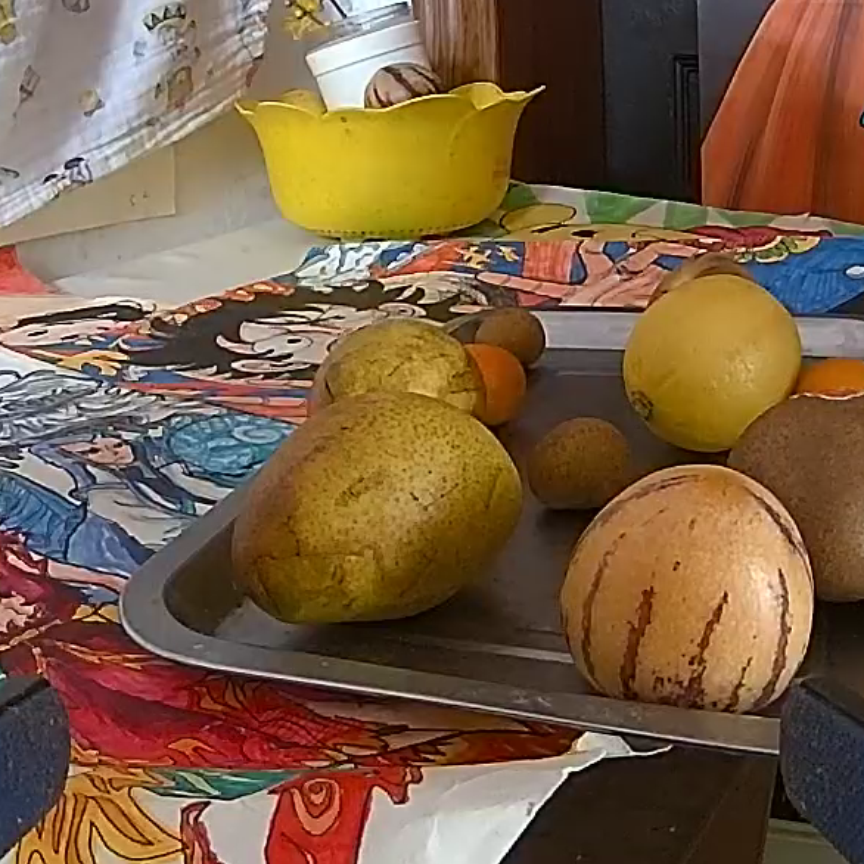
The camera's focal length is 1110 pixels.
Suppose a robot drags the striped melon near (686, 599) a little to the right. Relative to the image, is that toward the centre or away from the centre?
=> away from the centre
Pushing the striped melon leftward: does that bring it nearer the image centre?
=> yes
